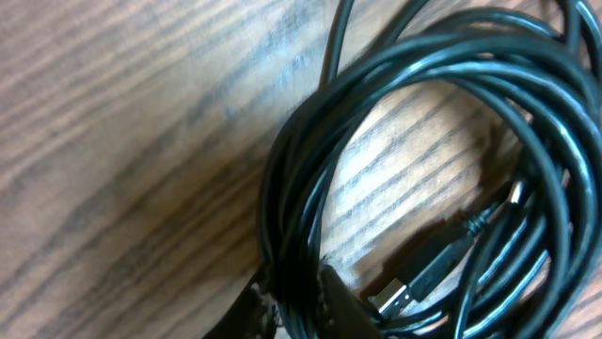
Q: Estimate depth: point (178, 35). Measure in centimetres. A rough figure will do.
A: approximately 9 cm
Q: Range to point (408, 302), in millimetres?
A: approximately 108 mm
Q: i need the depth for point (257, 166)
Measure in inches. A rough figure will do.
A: approximately 4 in
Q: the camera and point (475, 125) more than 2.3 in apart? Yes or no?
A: yes
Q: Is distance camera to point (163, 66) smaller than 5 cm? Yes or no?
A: no
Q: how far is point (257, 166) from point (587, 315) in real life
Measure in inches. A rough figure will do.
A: approximately 6 in
